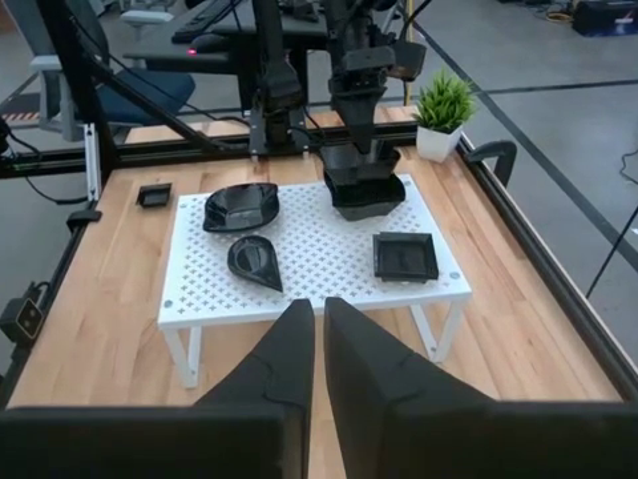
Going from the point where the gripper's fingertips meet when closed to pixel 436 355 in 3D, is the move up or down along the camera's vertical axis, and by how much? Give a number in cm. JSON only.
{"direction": "down", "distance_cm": 12.3}

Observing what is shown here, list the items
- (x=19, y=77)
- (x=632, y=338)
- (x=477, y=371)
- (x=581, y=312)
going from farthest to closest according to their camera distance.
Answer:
1. (x=19, y=77)
2. (x=632, y=338)
3. (x=581, y=312)
4. (x=477, y=371)

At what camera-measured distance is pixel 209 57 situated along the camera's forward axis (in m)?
1.187

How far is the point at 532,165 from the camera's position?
243.5 centimetres

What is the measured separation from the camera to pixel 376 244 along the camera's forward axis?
1.527 feet

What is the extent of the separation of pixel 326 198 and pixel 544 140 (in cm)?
249.1

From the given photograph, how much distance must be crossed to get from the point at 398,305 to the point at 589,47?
13.916 feet

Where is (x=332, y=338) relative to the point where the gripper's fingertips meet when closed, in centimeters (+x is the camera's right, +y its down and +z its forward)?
(0.2, 0.2, -1.9)

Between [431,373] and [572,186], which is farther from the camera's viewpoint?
[572,186]

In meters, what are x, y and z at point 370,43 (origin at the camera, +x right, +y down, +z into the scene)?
(0.057, -0.223, 0.497)

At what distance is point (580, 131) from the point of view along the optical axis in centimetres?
271.3

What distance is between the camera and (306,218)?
535 mm

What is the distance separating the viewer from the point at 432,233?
0.514 m

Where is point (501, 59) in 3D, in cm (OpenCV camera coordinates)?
(145.9, -144.8, 358.8)

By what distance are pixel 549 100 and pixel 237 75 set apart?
2584mm

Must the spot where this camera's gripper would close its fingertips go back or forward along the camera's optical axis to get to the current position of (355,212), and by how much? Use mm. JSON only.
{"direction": "forward", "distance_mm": 396}

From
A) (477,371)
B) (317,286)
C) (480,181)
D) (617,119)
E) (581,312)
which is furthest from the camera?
(617,119)

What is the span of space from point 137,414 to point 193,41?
1363 mm

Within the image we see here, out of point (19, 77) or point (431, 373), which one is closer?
point (431, 373)

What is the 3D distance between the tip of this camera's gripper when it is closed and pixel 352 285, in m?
0.346

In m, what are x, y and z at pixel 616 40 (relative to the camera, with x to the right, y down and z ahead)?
(2.465, -1.658, 3.805)

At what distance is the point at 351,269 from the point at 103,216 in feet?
1.697

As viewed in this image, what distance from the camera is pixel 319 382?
0.312 ft

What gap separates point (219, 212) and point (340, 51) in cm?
23.3

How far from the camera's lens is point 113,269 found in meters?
0.655

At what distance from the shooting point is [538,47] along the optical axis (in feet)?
12.338
